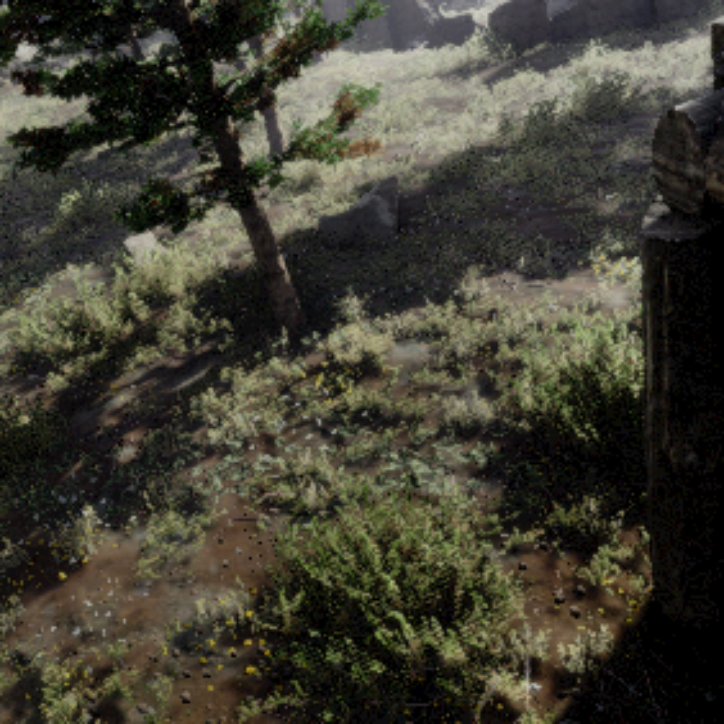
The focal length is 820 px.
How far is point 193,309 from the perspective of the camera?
11220mm

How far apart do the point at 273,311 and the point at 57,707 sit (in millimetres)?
5979

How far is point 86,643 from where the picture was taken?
6162mm

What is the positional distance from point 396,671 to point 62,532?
10.9 feet

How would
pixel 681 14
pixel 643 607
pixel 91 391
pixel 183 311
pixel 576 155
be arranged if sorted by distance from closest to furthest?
pixel 643 607, pixel 91 391, pixel 183 311, pixel 576 155, pixel 681 14

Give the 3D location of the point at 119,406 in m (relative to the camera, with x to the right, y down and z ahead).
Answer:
(-2.87, 0.52, 9.32)

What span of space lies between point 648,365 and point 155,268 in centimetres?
873

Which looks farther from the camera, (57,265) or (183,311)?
(57,265)

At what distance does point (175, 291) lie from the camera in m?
11.6

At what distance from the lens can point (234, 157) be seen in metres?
9.30

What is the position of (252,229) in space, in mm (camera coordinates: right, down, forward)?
(-1343, -1584, 9600)

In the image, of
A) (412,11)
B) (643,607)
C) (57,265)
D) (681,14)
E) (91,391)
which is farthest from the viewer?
(412,11)

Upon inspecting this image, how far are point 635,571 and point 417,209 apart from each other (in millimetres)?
8618

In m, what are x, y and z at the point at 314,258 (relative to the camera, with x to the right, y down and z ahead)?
(-0.80, -1.62, 12.59)

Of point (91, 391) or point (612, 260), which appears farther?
point (612, 260)

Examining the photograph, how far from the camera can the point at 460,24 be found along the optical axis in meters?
29.5

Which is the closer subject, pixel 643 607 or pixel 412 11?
pixel 643 607

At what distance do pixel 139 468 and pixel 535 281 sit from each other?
17.7ft

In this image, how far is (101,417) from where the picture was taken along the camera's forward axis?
9.18m

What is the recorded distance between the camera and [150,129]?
854cm

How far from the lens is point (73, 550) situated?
7072mm

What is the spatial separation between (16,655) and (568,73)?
2019 cm

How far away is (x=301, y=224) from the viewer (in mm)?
14726
